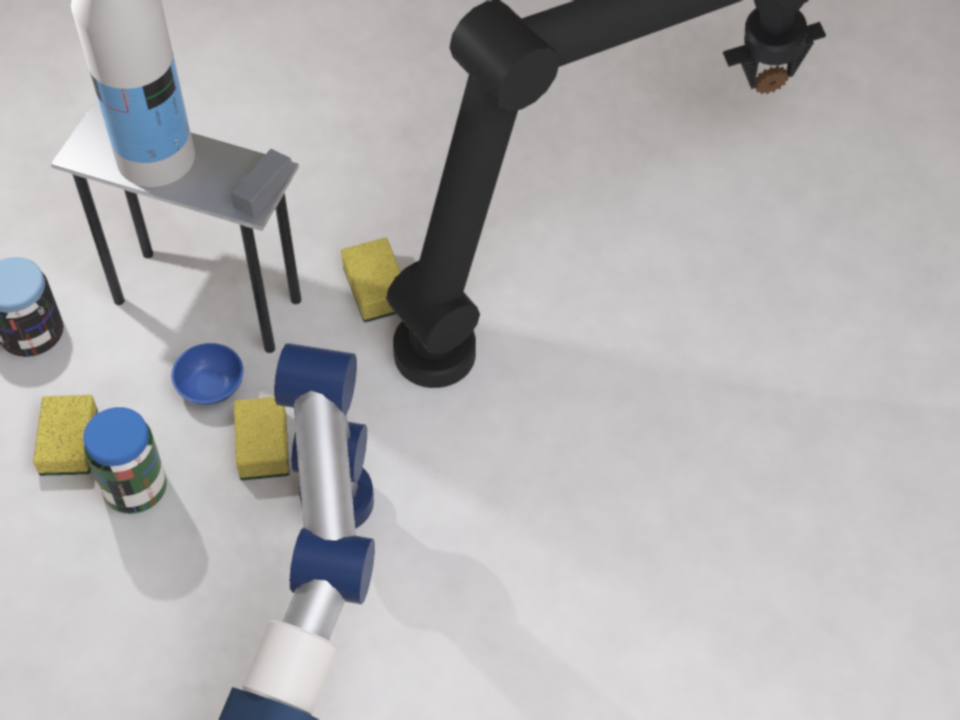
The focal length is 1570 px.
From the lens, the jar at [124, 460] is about 6 ft away.
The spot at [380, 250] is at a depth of 6 ft.
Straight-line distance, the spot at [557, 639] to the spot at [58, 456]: 2 ft.
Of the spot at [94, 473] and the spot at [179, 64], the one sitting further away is the spot at [179, 64].
